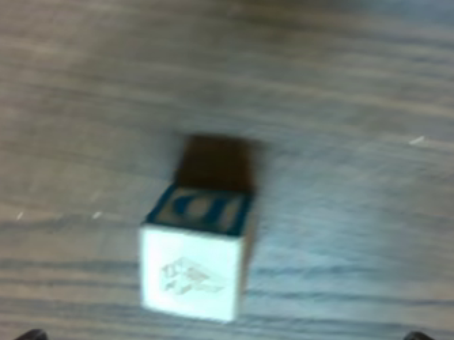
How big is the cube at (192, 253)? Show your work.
Physical span: about 4.1 cm
Edges: (186, 316), (199, 189)
Span in pixels = sqrt((199 - 186)^2 + (316 - 189)^2) = 128 px
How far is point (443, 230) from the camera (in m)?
0.141
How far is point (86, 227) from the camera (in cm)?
16.7
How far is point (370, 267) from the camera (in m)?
0.152
